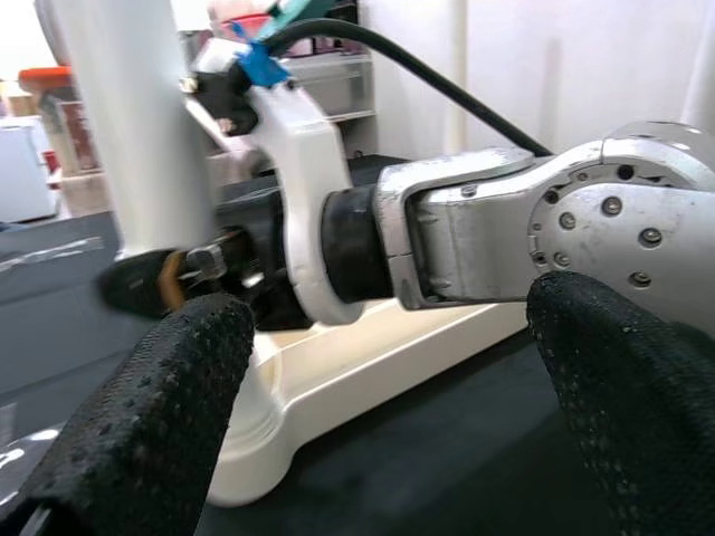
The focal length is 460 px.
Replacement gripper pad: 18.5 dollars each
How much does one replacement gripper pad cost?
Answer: 18.5 dollars
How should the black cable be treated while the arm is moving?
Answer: Keep it slack and avoid snagging it
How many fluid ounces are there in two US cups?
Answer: Two US cups hold 16 fluid ounces.
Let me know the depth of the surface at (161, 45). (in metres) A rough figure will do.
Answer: 0.18 meters
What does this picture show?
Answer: A silver and black robot arm reaches across a dark surface beside a white post with a white base, with containers and shelves in the background.
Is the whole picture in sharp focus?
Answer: No, parts of it are blurry
